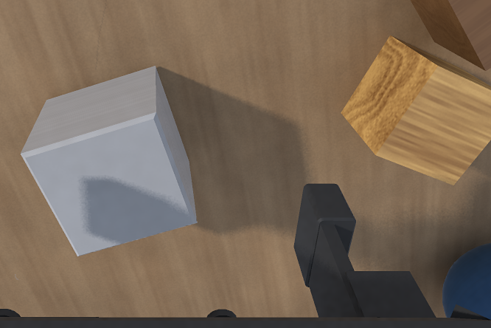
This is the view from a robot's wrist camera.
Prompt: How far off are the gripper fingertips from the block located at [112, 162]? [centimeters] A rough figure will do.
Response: 3 centimetres

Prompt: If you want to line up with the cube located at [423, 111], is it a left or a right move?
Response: Right

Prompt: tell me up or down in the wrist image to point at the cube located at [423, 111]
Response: Up

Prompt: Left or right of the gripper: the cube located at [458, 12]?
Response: Right

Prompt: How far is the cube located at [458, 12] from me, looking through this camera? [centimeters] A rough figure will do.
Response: 15 centimetres

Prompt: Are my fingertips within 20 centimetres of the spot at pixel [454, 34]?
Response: Yes

